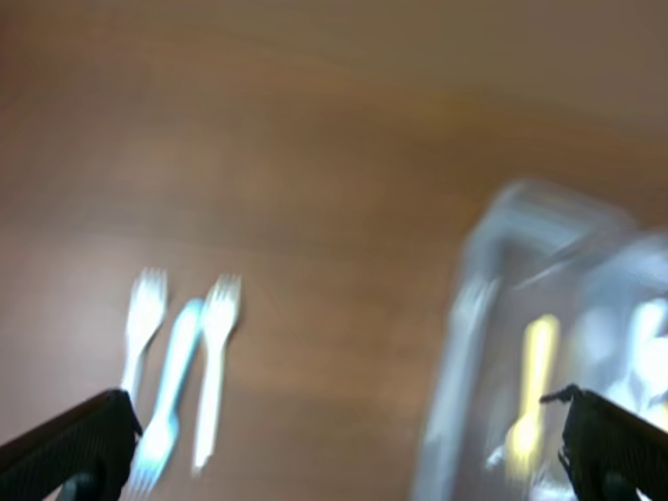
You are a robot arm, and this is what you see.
delta depth the spot at pixel (532,159) vs the spot at pixel (114,336)? -> approximately 0.107 m
Check whether the distance from the camera to the spot at pixel (117,187) is below 0.8 m. Yes or no? -> yes
Find the distance between the spot at pixel (95,320) and the spot at pixel (532,159). -> approximately 0.511 m
how far apart the spot at pixel (114,336) and the spot at pixel (180,84) -> approximately 0.292 m
